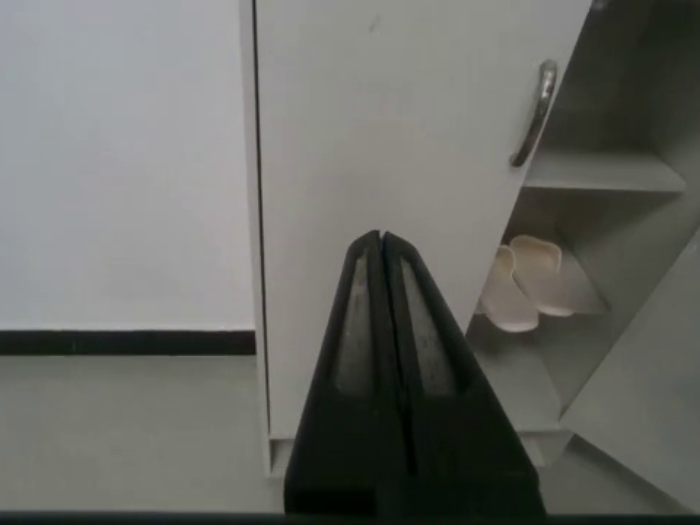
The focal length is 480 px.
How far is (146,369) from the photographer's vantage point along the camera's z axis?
0.804 m

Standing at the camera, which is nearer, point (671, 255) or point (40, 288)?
point (671, 255)

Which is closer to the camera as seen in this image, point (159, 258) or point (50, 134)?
point (50, 134)

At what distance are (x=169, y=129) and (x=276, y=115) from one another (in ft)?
1.041

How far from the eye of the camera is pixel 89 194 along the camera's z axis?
2.054 ft

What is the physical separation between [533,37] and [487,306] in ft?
1.072

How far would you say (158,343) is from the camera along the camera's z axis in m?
0.804

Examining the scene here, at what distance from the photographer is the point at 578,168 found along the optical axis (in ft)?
1.583

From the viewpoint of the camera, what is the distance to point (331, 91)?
0.312m

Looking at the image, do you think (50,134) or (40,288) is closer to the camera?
(50,134)

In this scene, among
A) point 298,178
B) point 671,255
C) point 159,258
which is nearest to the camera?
point 298,178

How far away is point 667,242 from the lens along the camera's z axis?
1.658 ft

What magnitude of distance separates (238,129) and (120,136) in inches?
5.68

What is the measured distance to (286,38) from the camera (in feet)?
0.946

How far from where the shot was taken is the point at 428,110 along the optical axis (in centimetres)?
33.0

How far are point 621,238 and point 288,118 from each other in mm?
459

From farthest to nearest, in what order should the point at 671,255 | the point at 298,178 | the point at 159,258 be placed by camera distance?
the point at 159,258 > the point at 671,255 > the point at 298,178

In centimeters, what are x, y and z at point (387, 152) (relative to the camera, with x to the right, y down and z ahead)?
(2.6, -8.0, 34.7)

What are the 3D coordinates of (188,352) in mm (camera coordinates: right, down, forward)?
(-280, 155, 824)

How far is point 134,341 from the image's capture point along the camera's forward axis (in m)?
0.797

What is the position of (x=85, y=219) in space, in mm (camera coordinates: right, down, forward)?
(-363, -59, 650)

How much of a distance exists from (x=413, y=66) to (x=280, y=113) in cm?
9.1

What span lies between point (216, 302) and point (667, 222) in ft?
2.025
